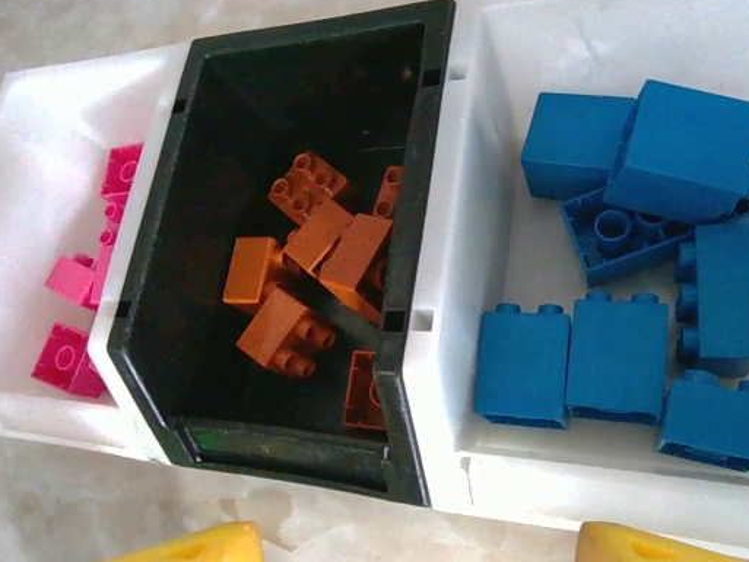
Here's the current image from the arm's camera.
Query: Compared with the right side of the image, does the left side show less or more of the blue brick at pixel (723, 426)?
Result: less
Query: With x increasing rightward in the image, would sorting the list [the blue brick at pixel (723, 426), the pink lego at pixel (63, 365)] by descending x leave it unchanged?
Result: yes
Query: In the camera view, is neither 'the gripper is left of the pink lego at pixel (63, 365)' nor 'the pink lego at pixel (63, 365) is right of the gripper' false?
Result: no
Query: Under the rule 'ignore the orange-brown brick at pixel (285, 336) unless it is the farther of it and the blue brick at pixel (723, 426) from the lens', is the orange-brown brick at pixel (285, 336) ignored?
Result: no
